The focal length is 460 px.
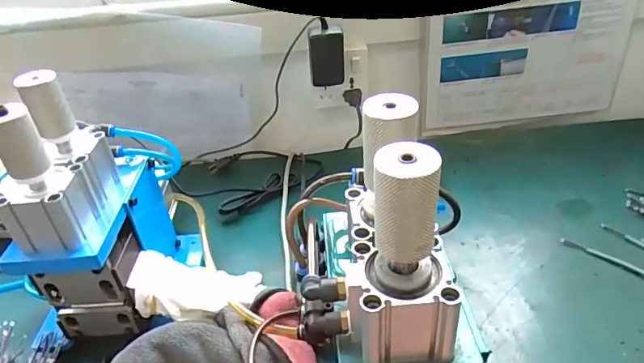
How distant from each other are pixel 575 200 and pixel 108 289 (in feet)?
1.834

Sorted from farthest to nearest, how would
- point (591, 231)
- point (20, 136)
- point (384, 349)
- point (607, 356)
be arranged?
point (591, 231) → point (607, 356) → point (20, 136) → point (384, 349)

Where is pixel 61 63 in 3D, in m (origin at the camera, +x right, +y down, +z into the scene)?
(-0.353, -0.160, 0.628)

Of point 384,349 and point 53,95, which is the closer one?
point 384,349

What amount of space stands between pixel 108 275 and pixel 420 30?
50.9cm

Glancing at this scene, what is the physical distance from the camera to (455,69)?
2.254 ft

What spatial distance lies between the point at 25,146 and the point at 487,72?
60.0 cm

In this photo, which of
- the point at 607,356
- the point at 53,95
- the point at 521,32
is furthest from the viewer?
the point at 521,32

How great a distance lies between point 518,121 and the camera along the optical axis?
2.460 feet

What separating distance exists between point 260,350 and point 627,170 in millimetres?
551

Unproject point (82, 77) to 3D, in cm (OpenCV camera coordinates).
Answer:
(-33.5, -14.5, 64.6)

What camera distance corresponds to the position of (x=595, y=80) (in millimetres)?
714

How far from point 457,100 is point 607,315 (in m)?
0.371

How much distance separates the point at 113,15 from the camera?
0.605 meters

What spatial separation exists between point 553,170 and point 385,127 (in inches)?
19.39

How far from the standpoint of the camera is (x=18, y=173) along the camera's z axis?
0.350 metres

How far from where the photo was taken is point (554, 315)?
1.537ft

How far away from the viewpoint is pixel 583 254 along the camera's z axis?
528mm

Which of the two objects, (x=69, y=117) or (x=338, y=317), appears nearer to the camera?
(x=338, y=317)

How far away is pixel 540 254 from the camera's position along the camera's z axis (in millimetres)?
533

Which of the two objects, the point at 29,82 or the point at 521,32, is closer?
the point at 29,82

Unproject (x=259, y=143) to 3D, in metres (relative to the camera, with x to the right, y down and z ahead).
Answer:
(-0.100, -0.061, 0.738)

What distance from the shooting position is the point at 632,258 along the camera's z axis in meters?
0.515
